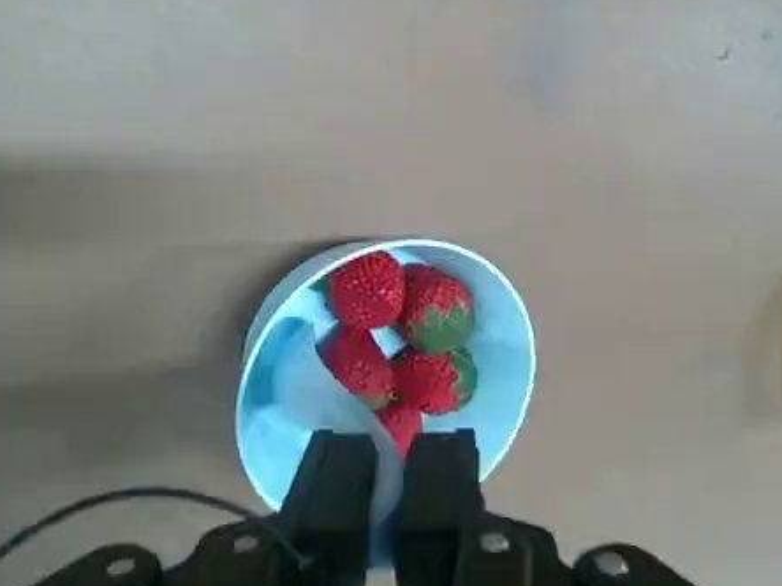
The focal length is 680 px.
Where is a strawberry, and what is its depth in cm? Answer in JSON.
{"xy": [367, 287], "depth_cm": 25.4}
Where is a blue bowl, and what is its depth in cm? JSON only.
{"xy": [273, 446], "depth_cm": 24.0}
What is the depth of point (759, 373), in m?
0.450
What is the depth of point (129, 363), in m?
0.248
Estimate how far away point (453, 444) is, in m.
0.145
